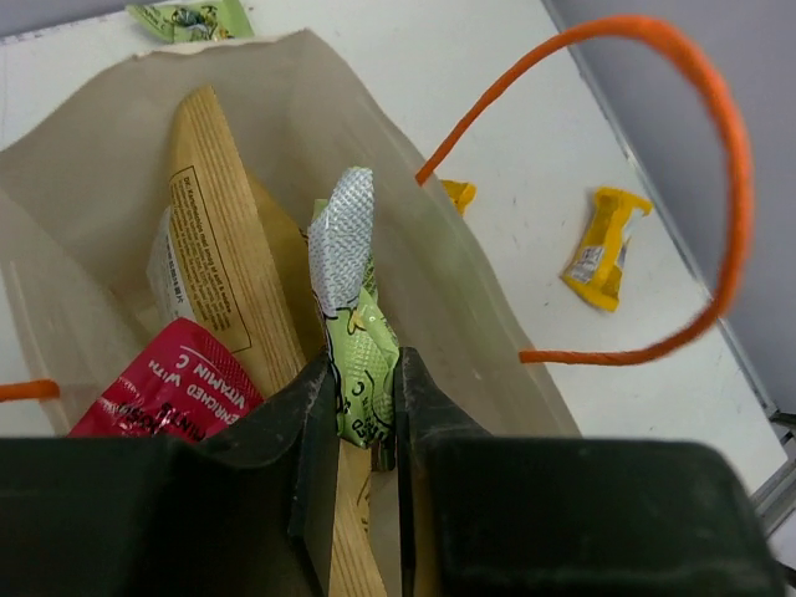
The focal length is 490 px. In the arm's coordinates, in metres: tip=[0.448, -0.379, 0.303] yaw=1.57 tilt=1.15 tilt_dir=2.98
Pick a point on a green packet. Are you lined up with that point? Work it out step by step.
Green packet: at (355, 336)
Going straight down, the gripper lands at: (275, 397)
Gap right in the picture: about -0.011 m, after correcting for the viewing angle (in raw pixels, the point is right of the landing spot)
Gap up in the picture: about 0.002 m
Picture right, in the arm's axes = (cos(yaw), sin(yaw)) = (cos(1.57), sin(1.57)) = (0.001, 1.000)
Picture up, in the arm's axes = (-sin(yaw), cos(yaw)) = (-1.000, 0.001)
Move = gap right * picture right + gap up * picture up = -0.011 * (0.001, 1.000) + 0.002 * (-1.000, 0.001) = (-0.002, -0.011) m
Goal = tip + move = (0.448, -0.379) + (-0.002, -0.011) = (0.446, -0.390) m
Distance to move = sqrt((-0.002)^2 + (-0.011)^2) = 0.011 m
Lined up (within 0.02 m)? 0.011 < 0.02, so yes
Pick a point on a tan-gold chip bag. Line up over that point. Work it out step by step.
Tan-gold chip bag: at (230, 249)
Going straight down, the gripper lands at: (275, 397)
Gap right in the picture: about -0.043 m
Gap up in the picture: about 0.041 m
Picture right, in the arm's axes = (cos(yaw), sin(yaw)) = (cos(1.57), sin(1.57)) = (0.001, 1.000)
Picture up, in the arm's axes = (-sin(yaw), cos(yaw)) = (-1.000, 0.001)
Move = gap right * picture right + gap up * picture up = -0.043 * (0.001, 1.000) + 0.041 * (-1.000, 0.001) = (-0.041, -0.043) m
Goal = tip + move = (0.448, -0.379) + (-0.041, -0.043) = (0.407, -0.422) m
Distance to move = sqrt((-0.041)^2 + (-0.043)^2) = 0.059 m
Lined up before the move (within 0.02 m)? 0.059 >= 0.02, so no
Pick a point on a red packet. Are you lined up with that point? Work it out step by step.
Red packet: at (168, 398)
Going straight down, the gripper lands at: (275, 397)
Gap right in the picture: about -0.058 m
Gap up in the picture: about -0.013 m
Picture right, in the arm's axes = (cos(yaw), sin(yaw)) = (cos(1.57), sin(1.57)) = (0.001, 1.000)
Picture up, in the arm's axes = (-sin(yaw), cos(yaw)) = (-1.000, 0.001)
Move = gap right * picture right + gap up * picture up = -0.058 * (0.001, 1.000) + (-0.013) * (-1.000, 0.001) = (0.013, -0.058) m
Goal = tip + move = (0.448, -0.379) + (0.013, -0.058) = (0.461, -0.437) m
Distance to move = sqrt(0.013^2 + (-0.058)^2) = 0.059 m
Lined up (within 0.02 m)? 0.059 >= 0.02, so no
